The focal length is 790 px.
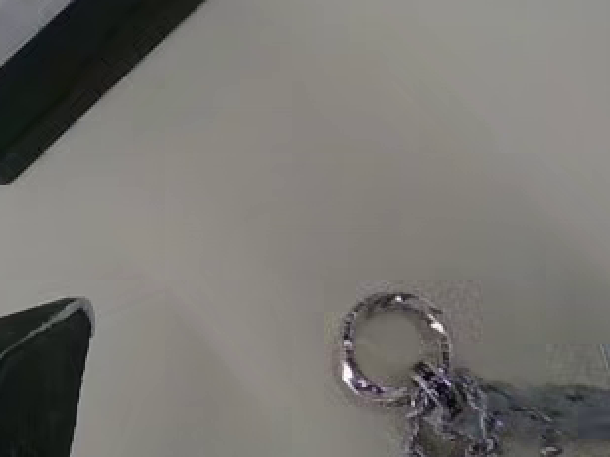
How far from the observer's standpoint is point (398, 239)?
14.7cm

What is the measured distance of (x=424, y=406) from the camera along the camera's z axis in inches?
5.37

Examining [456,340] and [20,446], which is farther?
[456,340]

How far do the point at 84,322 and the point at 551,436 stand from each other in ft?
0.261

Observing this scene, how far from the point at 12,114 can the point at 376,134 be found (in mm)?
70

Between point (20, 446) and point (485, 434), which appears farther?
point (485, 434)

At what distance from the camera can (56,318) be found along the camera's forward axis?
0.298ft

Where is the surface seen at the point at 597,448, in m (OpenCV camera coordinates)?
(0.048, 0.036, 0.130)

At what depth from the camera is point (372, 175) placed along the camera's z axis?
152 mm

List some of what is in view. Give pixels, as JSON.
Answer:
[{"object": "small ringed chain", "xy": [481, 438]}]

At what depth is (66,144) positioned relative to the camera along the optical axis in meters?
0.164

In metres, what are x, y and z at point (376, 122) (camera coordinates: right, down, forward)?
(0.014, -0.021, 0.156)

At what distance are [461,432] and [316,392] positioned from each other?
2.6cm

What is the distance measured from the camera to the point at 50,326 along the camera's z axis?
0.087 m

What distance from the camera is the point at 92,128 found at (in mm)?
165

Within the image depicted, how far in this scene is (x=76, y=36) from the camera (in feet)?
0.506

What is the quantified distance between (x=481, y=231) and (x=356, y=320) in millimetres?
28
